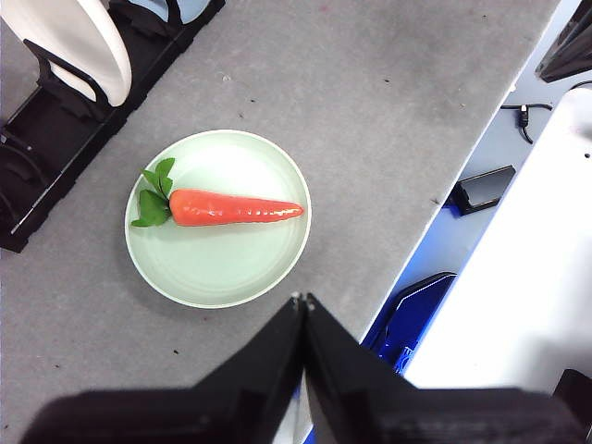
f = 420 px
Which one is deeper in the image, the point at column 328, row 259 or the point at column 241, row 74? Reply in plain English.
The point at column 241, row 74 is more distant.
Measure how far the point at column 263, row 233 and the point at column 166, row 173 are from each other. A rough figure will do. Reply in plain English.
13 cm
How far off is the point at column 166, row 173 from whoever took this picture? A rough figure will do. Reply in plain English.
The depth is 47 cm.
